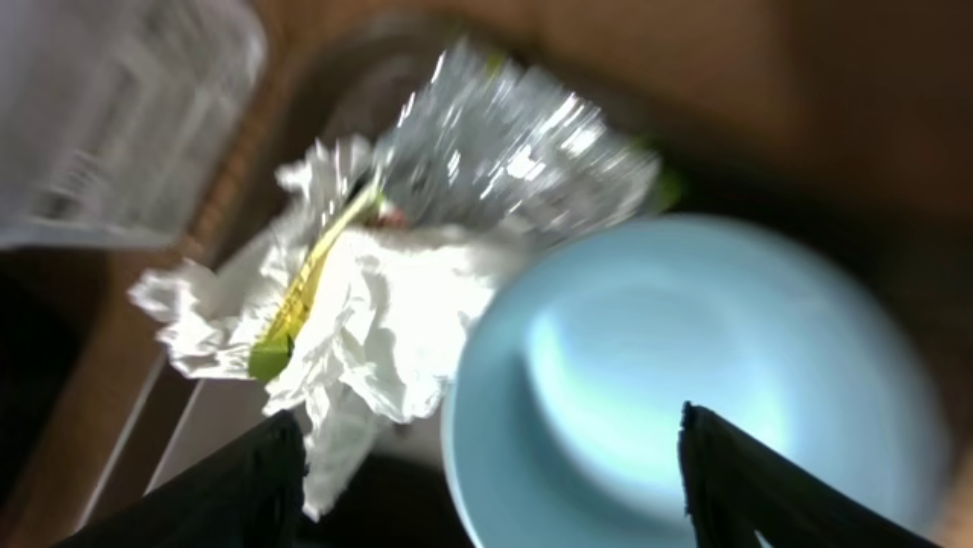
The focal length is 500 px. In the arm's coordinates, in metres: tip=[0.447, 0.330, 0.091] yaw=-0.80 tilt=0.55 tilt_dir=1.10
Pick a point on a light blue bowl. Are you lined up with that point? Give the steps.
Light blue bowl: at (680, 309)
Going straight down, the gripper lands at: (525, 392)
Offset right in the image ≈ 0.052 m
Offset up in the image ≈ 0.029 m
Image right, in the arm's axes = (cos(yaw), sin(yaw)) = (cos(-0.80), sin(-0.80)) = (0.697, -0.717)
Image up, in the arm's axes = (-sin(yaw), cos(yaw)) = (0.717, 0.697)
Move = offset right * image right + offset up * image up = 0.052 * (0.697, -0.717) + 0.029 * (0.717, 0.697) = (0.057, -0.017) m
Goal = tip + move = (0.447, 0.330) + (0.057, -0.017) = (0.504, 0.313) m
Distance to move = sqrt(0.057^2 + (-0.017)^2) = 0.059 m
Lined up (within 0.02 m)? 0.059 >= 0.02, so no
